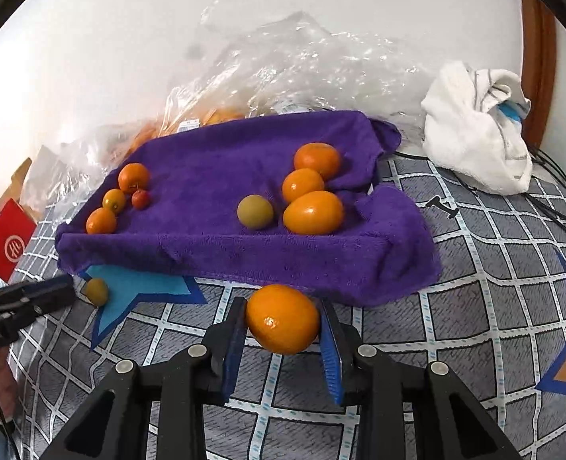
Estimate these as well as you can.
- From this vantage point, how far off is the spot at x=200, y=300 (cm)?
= 16.0
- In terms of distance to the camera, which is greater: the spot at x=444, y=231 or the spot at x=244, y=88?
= spot at x=244, y=88
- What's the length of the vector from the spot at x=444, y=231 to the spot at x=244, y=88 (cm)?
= 36.0
